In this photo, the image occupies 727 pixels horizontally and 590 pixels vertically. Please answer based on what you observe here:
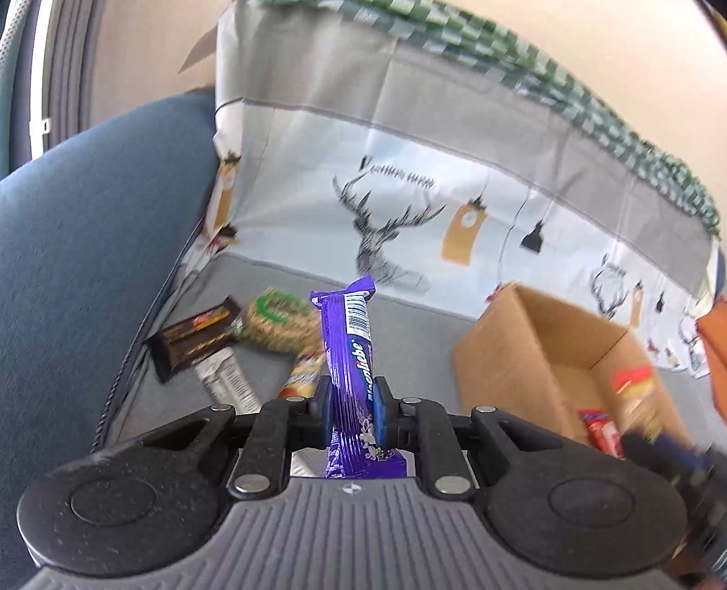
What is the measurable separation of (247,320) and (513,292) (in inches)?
11.06

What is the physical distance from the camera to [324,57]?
0.44 meters

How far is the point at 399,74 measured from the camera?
476mm

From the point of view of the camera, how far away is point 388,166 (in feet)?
1.74

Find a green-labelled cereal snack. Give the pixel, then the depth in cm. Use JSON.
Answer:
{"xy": [281, 324], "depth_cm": 32.7}

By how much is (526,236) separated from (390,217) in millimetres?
289

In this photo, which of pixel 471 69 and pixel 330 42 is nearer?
pixel 330 42

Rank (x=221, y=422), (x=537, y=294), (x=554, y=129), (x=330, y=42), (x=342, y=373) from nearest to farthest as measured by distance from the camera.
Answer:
(x=221, y=422) < (x=342, y=373) < (x=537, y=294) < (x=330, y=42) < (x=554, y=129)

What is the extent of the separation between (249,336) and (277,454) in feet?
0.88

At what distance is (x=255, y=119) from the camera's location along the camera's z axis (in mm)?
465

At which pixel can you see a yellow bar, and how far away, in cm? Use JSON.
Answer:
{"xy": [304, 374], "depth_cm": 31.2}

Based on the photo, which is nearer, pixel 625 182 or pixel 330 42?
pixel 330 42

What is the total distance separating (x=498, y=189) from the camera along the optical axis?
56.1 centimetres

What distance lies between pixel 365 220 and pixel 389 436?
0.47 m

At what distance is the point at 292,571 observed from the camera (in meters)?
0.04

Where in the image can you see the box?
[538, 335]

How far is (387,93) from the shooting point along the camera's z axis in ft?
1.60

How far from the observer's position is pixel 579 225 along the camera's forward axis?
2.073ft

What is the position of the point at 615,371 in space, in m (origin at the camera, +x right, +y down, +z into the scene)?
(0.406, 0.119, 0.429)

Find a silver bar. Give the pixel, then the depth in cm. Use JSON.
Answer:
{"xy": [224, 379], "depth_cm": 29.5}

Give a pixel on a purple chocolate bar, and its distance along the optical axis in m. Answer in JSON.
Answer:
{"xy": [349, 344], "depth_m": 0.150}

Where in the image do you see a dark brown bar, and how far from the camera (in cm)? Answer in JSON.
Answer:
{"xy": [196, 337], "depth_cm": 30.6}

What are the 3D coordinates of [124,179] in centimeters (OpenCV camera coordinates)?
(-20.6, -10.1, 23.0)
